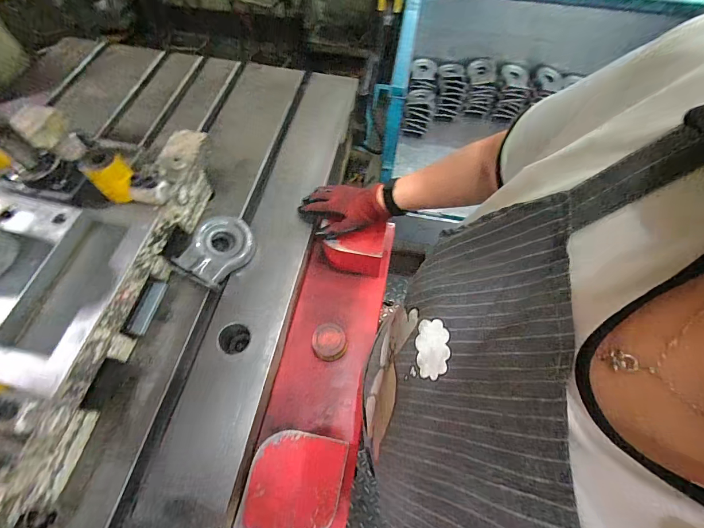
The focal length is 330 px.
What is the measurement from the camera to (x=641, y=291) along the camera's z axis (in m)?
0.167

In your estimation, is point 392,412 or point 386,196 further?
point 386,196

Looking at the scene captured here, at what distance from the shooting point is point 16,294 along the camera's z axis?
44.2cm

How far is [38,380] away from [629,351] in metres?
0.581

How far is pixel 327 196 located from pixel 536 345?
475mm

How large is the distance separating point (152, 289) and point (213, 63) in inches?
25.12

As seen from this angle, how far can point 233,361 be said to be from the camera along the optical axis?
0.525m

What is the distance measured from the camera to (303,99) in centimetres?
81.4

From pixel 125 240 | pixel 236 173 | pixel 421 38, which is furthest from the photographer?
pixel 421 38

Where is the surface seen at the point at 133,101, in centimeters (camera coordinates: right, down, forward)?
(-51.1, -37.9, 77.7)

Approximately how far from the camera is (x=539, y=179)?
0.231 m

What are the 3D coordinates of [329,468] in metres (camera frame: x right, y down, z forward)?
(-0.030, 0.263, 0.428)

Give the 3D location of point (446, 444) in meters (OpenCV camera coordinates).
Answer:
(0.061, 0.116, 0.214)

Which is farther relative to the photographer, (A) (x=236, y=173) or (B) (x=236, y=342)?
(A) (x=236, y=173)

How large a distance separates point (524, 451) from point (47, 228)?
62.5 cm

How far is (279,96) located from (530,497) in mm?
920

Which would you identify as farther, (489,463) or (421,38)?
(421,38)

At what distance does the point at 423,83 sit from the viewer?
1302 mm

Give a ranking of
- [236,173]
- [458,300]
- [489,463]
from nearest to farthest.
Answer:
[489,463] → [458,300] → [236,173]

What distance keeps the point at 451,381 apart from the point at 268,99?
0.836 meters

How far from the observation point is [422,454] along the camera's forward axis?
0.223 meters

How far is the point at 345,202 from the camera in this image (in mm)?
584

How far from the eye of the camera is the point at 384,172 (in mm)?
991
